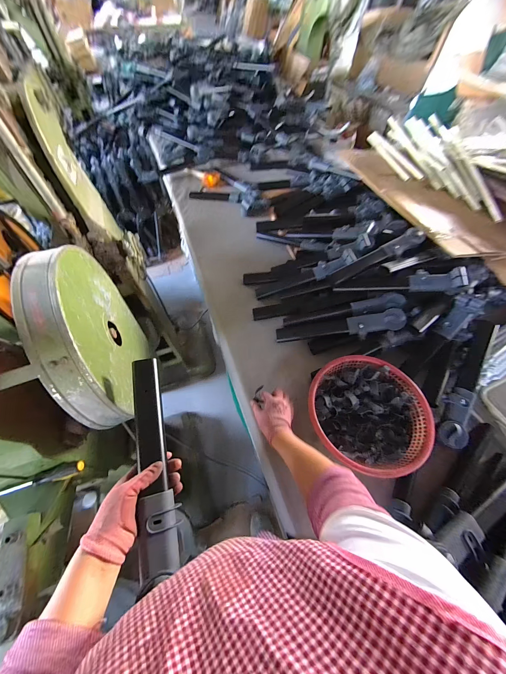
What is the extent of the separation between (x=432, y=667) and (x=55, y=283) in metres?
0.601

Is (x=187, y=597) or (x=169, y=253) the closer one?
(x=187, y=597)

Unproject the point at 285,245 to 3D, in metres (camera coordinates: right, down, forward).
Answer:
(0.152, -0.424, 1.141)

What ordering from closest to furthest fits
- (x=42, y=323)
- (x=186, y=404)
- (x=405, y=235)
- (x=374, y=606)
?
(x=374, y=606), (x=42, y=323), (x=405, y=235), (x=186, y=404)

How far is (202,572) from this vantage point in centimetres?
26.5

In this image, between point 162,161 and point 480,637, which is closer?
point 480,637

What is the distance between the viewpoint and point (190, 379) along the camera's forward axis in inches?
60.53

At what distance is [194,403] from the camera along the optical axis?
1543 millimetres

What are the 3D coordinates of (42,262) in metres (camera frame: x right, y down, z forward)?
(-0.386, -0.137, 0.450)

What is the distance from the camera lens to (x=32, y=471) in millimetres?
559

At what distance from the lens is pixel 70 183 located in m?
0.679

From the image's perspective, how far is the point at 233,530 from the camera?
1159mm

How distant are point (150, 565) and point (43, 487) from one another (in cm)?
40.1

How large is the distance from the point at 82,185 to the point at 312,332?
0.863 m

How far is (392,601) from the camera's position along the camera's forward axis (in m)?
0.176

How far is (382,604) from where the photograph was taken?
0.177 metres

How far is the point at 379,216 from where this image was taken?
107.1 cm

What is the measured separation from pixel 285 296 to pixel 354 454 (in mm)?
536

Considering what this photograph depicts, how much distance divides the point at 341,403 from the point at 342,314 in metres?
0.293

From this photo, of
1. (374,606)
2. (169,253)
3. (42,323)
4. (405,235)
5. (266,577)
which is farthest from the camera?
(169,253)

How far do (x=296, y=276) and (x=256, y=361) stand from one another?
372mm

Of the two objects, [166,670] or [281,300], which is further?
[281,300]

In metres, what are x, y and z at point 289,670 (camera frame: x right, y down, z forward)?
(0.024, 0.222, 0.163)
